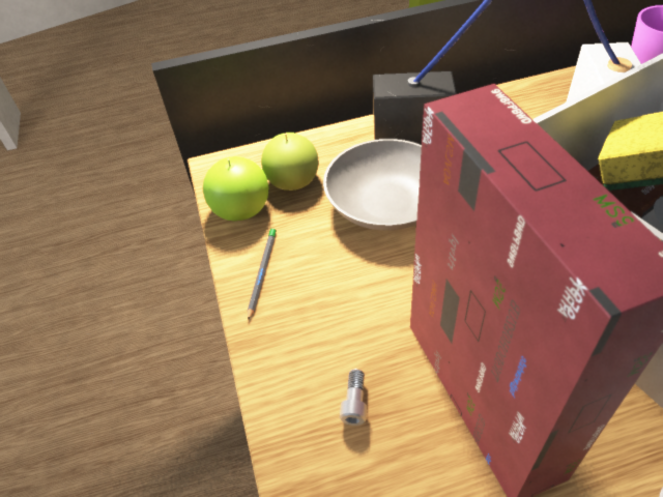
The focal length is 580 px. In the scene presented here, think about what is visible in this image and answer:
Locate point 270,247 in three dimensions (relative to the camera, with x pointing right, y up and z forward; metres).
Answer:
(-0.073, 0.001, 0.694)

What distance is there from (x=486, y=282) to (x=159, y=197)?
70.27 inches

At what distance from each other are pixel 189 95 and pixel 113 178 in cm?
143.2

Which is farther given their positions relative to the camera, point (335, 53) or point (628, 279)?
point (335, 53)

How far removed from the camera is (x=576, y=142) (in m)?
0.62

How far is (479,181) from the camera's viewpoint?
1.186ft

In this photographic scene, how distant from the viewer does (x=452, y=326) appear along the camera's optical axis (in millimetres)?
490

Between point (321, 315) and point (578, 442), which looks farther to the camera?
point (321, 315)

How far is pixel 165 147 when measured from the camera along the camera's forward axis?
2.21 metres

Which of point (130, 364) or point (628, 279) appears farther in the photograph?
point (130, 364)

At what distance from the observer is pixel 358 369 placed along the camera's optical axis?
1.919 feet

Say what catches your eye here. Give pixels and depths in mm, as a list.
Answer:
- bowl (376, 183): 758 mm
- bolt (354, 400): 536 mm
- pencil (261, 272): 666 mm
- box (527, 288): 345 mm

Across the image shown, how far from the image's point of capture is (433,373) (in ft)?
1.89

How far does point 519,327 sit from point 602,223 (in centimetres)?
8.9

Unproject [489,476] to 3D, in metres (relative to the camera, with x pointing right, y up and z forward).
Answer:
(0.139, -0.200, 0.507)

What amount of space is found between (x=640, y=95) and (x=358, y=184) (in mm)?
339

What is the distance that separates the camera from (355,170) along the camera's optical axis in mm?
760

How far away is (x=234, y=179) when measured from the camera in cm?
68.2
